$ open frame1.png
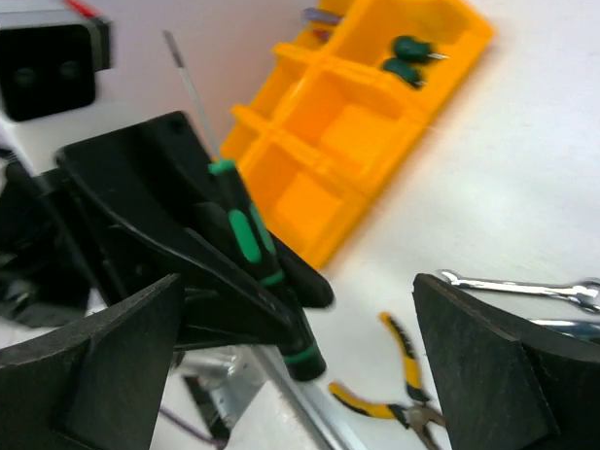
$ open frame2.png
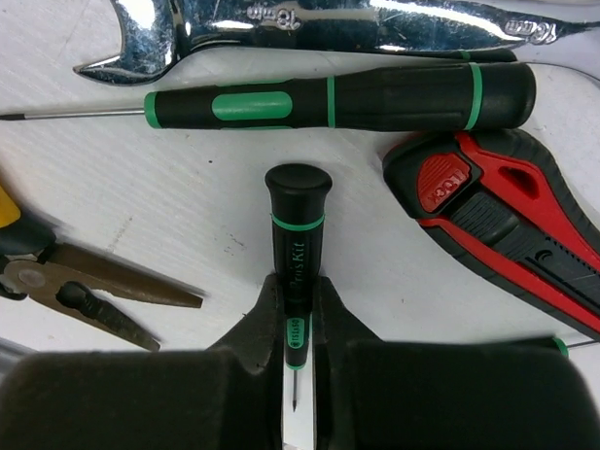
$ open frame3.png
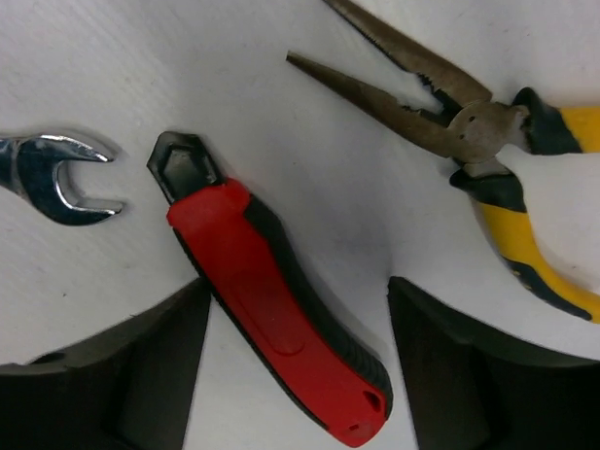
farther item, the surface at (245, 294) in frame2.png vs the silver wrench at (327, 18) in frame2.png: The surface at (245, 294) in frame2.png
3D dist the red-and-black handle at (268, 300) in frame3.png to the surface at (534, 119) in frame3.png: 10 centimeters
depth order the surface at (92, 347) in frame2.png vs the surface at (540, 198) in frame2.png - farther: The surface at (92, 347) in frame2.png
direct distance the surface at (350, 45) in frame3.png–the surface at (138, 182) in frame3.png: 8 centimeters
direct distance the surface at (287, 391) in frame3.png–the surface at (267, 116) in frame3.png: 11 centimeters
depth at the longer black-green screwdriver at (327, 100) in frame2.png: 9 centimeters
